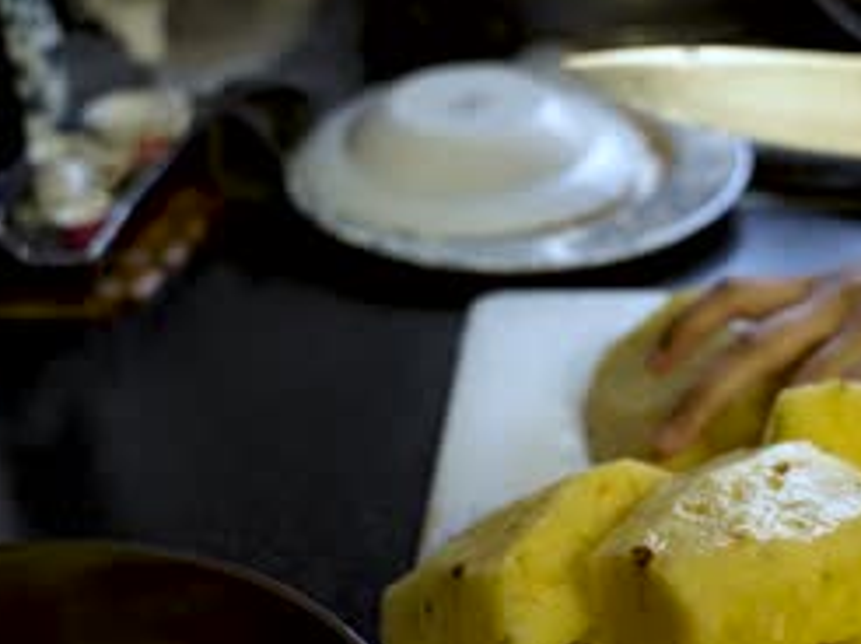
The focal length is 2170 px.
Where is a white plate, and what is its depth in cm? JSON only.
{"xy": [565, 246], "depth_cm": 96.5}
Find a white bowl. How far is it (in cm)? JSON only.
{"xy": [477, 155], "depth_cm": 98.2}
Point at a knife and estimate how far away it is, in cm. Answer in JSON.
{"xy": [834, 96], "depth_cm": 96.7}
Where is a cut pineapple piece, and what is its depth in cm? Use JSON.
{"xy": [757, 561], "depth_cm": 66.8}
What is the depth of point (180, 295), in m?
0.947
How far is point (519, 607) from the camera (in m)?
0.691
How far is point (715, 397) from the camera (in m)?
0.810
